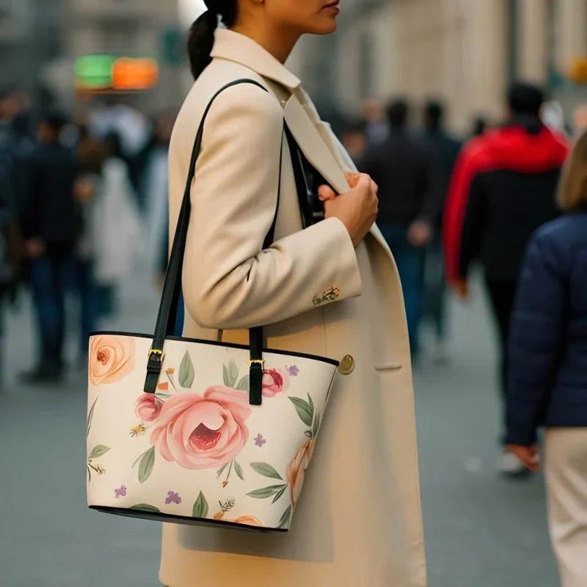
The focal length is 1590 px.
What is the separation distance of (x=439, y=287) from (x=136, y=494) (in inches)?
400

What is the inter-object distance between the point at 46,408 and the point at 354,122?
6.55 m

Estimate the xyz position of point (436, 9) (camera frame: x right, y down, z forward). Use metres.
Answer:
(4.47, -8.90, 49.62)

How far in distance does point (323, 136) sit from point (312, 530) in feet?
2.42

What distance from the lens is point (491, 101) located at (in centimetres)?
3722

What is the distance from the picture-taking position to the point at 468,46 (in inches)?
1612

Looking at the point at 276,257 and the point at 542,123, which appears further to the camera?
the point at 542,123

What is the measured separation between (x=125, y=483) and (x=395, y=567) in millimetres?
590

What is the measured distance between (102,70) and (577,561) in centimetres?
5307

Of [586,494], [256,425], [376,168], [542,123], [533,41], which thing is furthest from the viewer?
[533,41]

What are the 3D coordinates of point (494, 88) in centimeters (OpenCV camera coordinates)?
(476, -485, 3750)

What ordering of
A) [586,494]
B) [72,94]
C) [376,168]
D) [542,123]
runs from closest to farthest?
[586,494]
[542,123]
[376,168]
[72,94]

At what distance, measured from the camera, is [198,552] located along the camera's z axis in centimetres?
292

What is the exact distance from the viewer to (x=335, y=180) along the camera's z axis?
9.52 feet

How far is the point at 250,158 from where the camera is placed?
2.69m

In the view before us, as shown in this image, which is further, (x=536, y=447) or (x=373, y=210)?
(x=536, y=447)

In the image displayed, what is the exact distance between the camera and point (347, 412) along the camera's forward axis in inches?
114

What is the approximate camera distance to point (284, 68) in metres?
2.94

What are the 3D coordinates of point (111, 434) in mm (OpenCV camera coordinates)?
(-308, 239, 2682)

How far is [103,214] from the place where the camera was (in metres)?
13.1

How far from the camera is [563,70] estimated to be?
26312 mm

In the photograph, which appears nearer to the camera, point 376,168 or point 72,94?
point 376,168

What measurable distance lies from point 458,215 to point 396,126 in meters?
2.99
